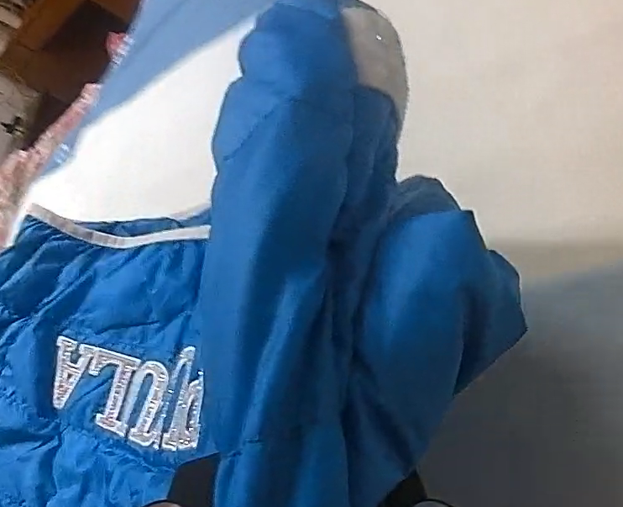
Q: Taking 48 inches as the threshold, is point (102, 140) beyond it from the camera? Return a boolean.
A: False
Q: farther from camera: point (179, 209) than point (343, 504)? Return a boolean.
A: True
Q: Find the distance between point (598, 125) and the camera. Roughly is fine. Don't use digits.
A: Ten inches.
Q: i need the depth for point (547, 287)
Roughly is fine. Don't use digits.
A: Ten inches.
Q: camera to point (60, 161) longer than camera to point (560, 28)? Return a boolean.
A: True
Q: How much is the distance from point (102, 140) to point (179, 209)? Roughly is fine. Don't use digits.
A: Eleven inches.
